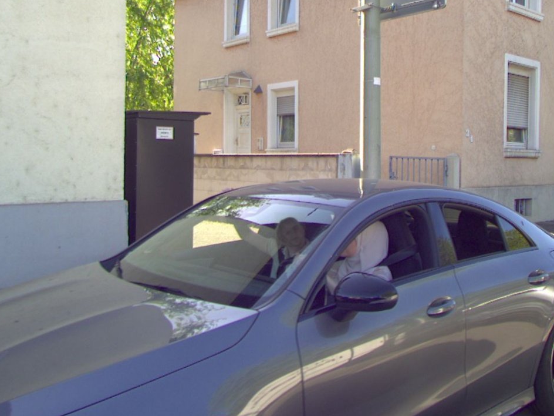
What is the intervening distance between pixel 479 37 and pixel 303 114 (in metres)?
5.08

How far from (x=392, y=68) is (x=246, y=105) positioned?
5.97m

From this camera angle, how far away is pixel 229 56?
18.1m

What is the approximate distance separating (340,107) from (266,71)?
3181 mm

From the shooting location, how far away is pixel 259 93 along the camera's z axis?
1709cm

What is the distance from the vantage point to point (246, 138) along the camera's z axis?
18.2 meters

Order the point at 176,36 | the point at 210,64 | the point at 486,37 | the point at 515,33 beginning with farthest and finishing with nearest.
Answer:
the point at 176,36 → the point at 210,64 → the point at 515,33 → the point at 486,37

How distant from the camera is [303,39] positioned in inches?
611

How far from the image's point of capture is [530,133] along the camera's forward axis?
47.0 feet

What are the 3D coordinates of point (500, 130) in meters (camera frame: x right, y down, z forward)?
(4.99, -1.67, 12.99)

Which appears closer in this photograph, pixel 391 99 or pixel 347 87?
pixel 391 99

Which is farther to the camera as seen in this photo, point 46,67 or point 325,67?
point 325,67

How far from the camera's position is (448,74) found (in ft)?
40.3

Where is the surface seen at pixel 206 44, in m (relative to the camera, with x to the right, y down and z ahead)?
(-2.34, -5.22, 19.04)

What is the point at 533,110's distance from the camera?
563 inches

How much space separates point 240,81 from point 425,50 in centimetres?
653

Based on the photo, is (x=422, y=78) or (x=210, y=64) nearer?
(x=422, y=78)

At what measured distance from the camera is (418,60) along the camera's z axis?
12.8 metres

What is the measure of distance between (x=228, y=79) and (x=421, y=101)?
6.17m

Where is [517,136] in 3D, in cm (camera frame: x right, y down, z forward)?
(584, -167, 1414)

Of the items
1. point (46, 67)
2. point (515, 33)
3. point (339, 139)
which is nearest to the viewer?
point (46, 67)

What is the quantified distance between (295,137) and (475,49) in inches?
214

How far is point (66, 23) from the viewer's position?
21.6ft
